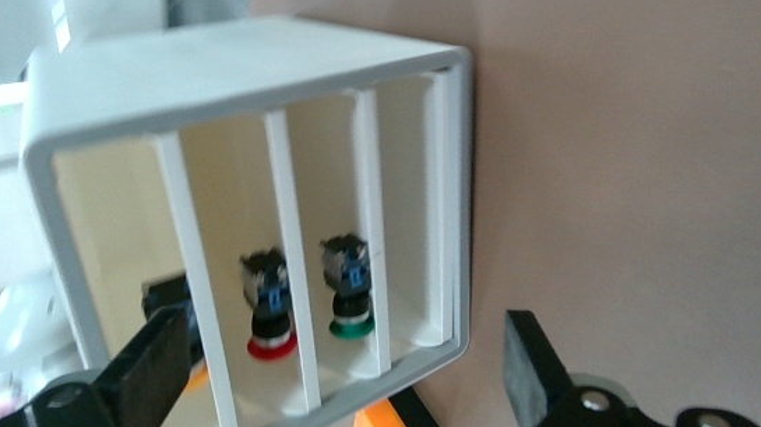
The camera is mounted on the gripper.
How far should the hand move laterally to line up with the red-capped button seen at <271, 342> in meters? No need to be exact.
0.07 m left.
What is the depth gap between the gripper fingertips and the red-capped button seen at <271, 342>, along the approach direction only in meters? No need to be exact.
Approx. 0.23 m.
From the wrist camera's point of view, how high or low is the red-capped button seen at <271, 342> relative to the gripper's aim in meters? No need to be exact.
0.11 m down.
